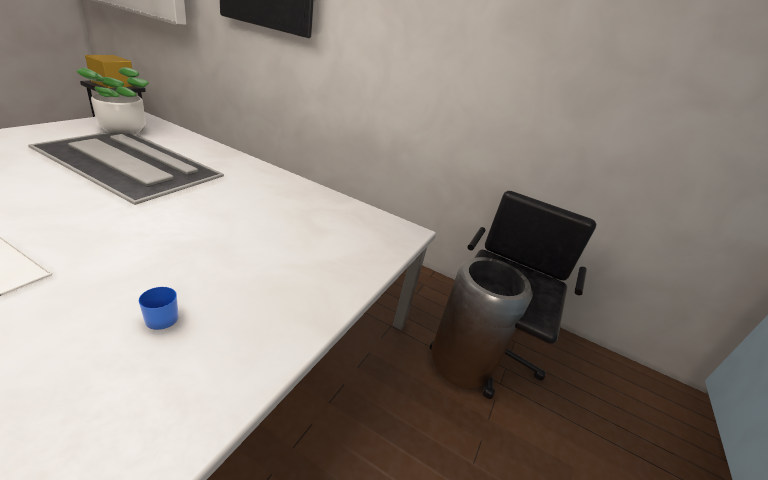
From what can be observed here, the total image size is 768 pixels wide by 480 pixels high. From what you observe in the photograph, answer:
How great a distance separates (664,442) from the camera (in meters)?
2.118

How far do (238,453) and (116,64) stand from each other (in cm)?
335.8

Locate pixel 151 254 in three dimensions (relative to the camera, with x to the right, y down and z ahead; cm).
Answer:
(-97.3, 6.1, 158.3)

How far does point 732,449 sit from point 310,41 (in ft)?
11.461

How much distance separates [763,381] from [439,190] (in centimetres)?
201.8

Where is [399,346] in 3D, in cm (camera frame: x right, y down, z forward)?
(9.7, 67.0, 237.8)

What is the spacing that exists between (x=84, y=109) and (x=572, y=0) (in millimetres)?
5017

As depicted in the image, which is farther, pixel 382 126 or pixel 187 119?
pixel 187 119

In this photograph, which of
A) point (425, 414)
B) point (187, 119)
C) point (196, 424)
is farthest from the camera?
point (187, 119)

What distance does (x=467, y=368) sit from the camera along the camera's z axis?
6.853 ft

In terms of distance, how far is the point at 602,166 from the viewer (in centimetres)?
226.4

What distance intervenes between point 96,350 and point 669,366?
10.384 ft

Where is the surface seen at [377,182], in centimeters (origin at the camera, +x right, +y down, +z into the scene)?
(-5.3, -46.7, 307.3)

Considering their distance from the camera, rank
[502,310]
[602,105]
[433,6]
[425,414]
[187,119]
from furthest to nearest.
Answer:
1. [187,119]
2. [433,6]
3. [602,105]
4. [425,414]
5. [502,310]

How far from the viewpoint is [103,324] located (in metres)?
1.249

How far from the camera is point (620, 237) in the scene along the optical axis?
2371mm

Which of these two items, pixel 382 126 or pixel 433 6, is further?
pixel 382 126

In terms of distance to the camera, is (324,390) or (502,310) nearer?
(502,310)

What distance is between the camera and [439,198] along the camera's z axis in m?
2.864

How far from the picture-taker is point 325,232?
1.963 m

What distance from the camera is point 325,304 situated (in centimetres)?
151.1

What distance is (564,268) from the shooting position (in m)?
2.253

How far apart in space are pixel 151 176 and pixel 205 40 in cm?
192.9
